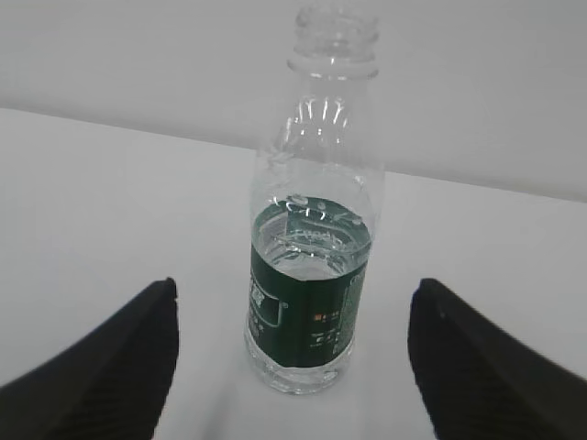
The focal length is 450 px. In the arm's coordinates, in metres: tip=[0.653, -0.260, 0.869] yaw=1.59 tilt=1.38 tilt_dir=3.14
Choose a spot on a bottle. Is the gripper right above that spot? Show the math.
Bottle: at (316, 192)
Going straight down, the gripper lands: below the picture
Gap right in the picture ≈ 0.013 m
Gap up in the picture ≈ 0.067 m
Picture right, in the arm's axes = (cos(yaw), sin(yaw)) = (cos(1.59), sin(1.59)) = (-0.019, 1.000)
Picture up, in the arm's axes = (-sin(yaw), cos(yaw)) = (-1.000, -0.019)
Move = gap right × picture right + gap up × picture up = 0.013 × (-0.019, 1.000) + 0.067 × (-1.000, -0.019) = (-0.067, 0.012) m
New position = tip + move = (0.653, -0.260) + (-0.067, 0.012) = (0.586, -0.248) m
Distance to move = √((-0.067)² + 0.012²) = 0.068 m
Lined up (within 0.02 m)? 0.068 ≥ 0.02, so no
